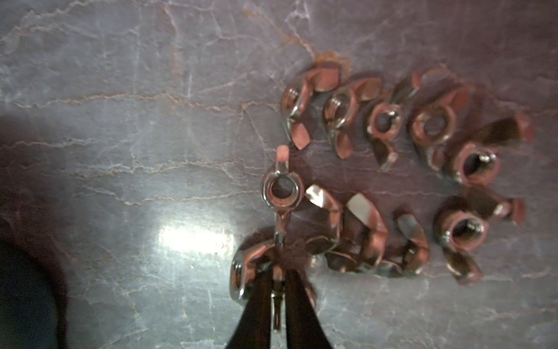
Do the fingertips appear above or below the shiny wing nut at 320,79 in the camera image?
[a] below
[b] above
a
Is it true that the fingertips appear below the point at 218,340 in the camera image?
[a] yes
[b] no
b
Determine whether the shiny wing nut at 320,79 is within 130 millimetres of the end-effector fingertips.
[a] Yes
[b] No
a
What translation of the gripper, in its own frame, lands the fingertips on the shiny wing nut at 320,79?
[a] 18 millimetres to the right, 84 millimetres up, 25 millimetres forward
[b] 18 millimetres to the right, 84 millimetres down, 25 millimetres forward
a
